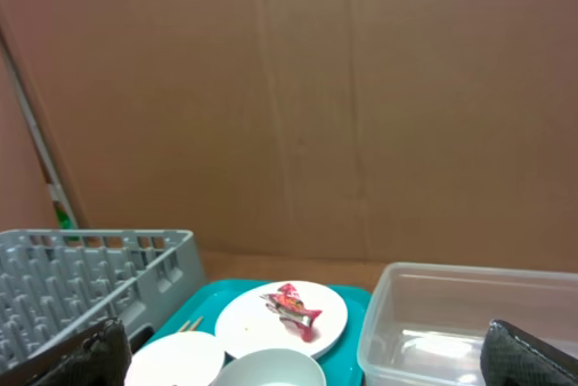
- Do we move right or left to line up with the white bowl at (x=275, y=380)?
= left
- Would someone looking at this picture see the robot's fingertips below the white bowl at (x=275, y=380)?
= no
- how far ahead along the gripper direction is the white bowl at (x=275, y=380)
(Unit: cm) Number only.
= 22.7
